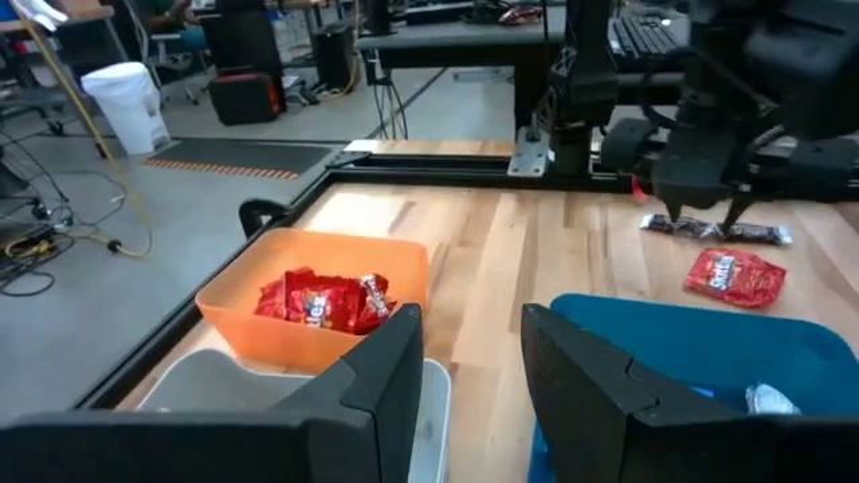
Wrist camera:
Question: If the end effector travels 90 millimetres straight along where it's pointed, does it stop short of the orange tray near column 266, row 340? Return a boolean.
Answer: true

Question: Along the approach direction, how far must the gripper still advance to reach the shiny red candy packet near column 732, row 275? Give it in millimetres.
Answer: 292 millimetres

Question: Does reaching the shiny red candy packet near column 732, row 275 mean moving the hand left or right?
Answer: right

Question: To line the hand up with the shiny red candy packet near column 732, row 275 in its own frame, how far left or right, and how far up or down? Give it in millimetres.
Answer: right by 282 millimetres; down by 117 millimetres

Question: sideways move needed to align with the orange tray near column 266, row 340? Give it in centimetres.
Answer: left by 14.9 centimetres

